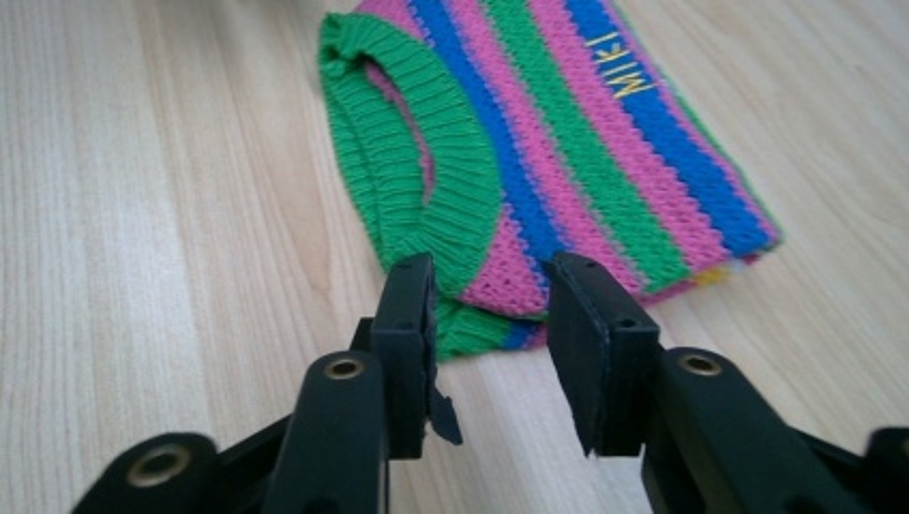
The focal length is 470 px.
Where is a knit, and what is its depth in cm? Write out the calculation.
Location: (526, 146)
Endpoints: (356, 206), (675, 93)
Size in the image = sqrt((675 - 356)^2 + (206 - 93)^2) = 338 px
Real size ≈ 12.1 cm
Depth = focal length * real size / size in the image = 470 * 12.1 / 338 = 16.8 cm
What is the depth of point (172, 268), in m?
0.147
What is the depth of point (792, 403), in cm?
15.7
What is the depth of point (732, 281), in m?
0.175
